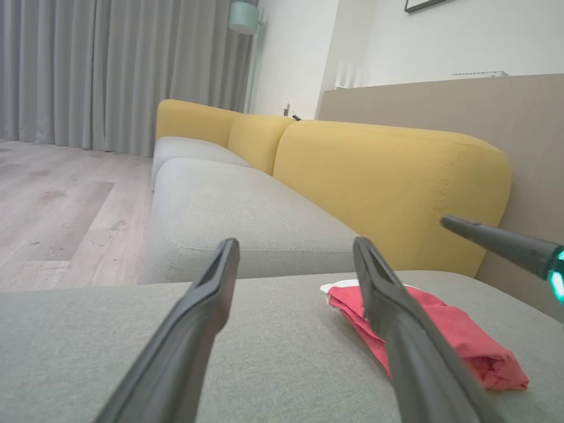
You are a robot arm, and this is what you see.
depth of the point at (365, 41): 190 centimetres
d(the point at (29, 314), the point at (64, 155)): 303 centimetres
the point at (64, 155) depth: 267 centimetres
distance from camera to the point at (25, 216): 131 centimetres
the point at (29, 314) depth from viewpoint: 27 centimetres
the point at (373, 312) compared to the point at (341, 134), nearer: the point at (373, 312)
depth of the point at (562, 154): 70 centimetres
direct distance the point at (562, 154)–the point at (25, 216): 200 centimetres
